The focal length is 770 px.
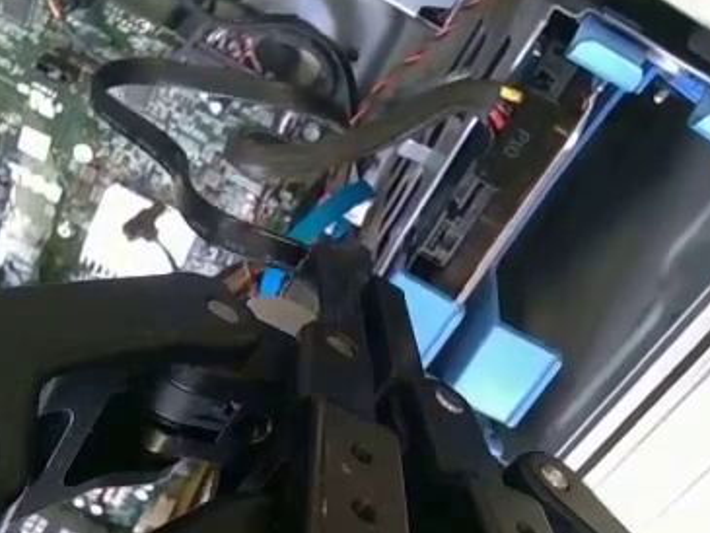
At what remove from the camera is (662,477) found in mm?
405

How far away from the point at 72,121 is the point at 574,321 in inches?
9.01

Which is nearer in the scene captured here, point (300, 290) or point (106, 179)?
point (300, 290)

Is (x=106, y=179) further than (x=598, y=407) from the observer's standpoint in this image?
Yes

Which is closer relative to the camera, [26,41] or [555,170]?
[555,170]

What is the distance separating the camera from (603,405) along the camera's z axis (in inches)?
8.05

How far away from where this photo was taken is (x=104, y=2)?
317 millimetres

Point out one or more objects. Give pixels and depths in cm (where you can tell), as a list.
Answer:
- thin blue wire [321, 218]
- disk [493, 187]: 19.3 cm

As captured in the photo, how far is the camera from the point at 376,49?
319 millimetres

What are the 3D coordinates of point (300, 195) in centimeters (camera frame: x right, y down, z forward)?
(-2.4, -3.0, 33.2)

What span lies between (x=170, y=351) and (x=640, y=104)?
0.244 metres

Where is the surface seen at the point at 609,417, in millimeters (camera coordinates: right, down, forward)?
(66, 39, 200)

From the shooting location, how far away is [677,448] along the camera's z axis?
0.396 metres

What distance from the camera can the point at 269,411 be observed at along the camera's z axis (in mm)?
111

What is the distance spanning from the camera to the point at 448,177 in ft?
0.646

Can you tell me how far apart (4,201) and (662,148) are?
28.4cm

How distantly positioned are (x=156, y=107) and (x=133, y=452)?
0.253 meters

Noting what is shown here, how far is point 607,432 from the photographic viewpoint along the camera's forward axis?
202mm
